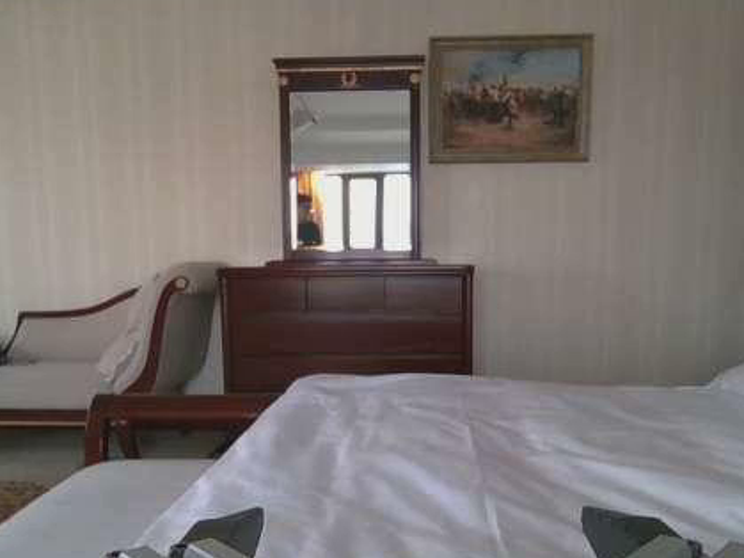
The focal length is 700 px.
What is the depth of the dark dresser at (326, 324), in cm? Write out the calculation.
Physical span: about 111.8 cm
Opposite edges: (222, 329), (471, 319)
Span in the image = sqrt((471 - 222)^2 + (329 - 319)^2) = 249 px
Distance from the camera = focal length * physical span / span in the image = 700 * 111.8 / 249 = 314.3 cm
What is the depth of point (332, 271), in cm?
312.4
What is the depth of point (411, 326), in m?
3.148
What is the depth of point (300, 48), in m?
3.431
